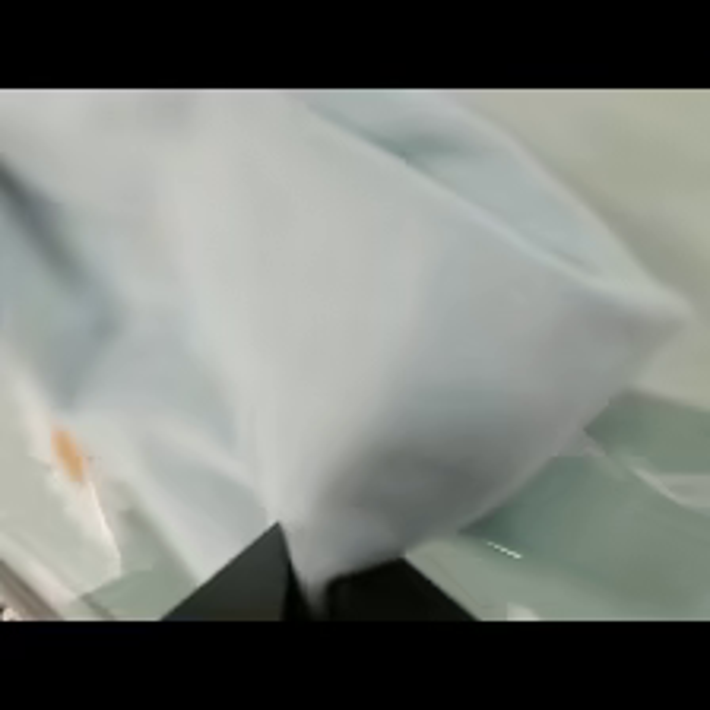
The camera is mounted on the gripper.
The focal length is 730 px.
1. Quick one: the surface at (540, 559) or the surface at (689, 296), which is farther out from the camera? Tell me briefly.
The surface at (540, 559).
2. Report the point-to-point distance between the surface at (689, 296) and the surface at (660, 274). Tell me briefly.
About 0.7 centimetres apart.
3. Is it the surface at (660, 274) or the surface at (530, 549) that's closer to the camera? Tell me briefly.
It looks like the surface at (660, 274) is nearer.
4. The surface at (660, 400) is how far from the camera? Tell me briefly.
Approximately 15.4 centimetres.
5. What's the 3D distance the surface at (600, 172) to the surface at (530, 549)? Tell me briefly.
My estimate is 9.7 centimetres.
